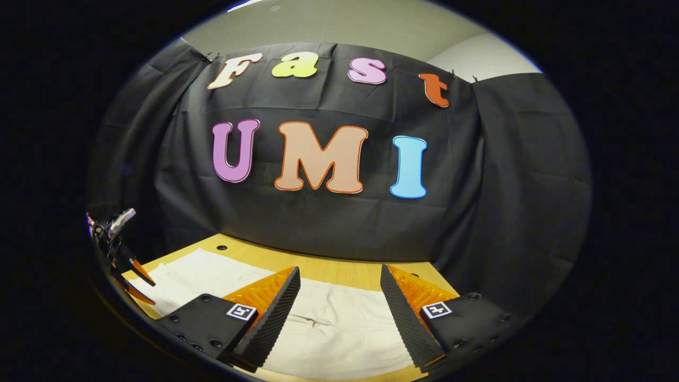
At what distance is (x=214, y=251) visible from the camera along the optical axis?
542mm

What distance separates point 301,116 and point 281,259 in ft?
2.19

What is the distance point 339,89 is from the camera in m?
0.59

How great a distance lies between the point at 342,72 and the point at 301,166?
0.54m

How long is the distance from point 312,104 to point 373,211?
1.829 ft

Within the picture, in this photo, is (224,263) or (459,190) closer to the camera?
(224,263)

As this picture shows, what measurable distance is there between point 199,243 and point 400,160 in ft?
3.30

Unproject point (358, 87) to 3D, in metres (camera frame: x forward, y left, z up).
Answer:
(0.598, -0.079, 0.532)

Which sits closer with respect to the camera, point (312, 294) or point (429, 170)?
point (312, 294)

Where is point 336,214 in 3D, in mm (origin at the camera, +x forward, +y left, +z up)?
(676, 17, -87)

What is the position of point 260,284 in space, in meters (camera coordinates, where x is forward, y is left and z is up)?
(0.102, 0.061, -0.077)

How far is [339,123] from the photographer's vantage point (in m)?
0.61

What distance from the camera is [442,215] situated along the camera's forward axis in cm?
67.9

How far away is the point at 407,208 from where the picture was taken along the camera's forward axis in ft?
2.21

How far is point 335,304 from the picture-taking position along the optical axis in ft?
1.35

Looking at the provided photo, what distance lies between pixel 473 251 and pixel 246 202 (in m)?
1.12

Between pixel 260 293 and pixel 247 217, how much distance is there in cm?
67.8

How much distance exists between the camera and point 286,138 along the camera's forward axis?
1.994 ft

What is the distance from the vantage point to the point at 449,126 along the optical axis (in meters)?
0.63

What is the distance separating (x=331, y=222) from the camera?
26.80 inches
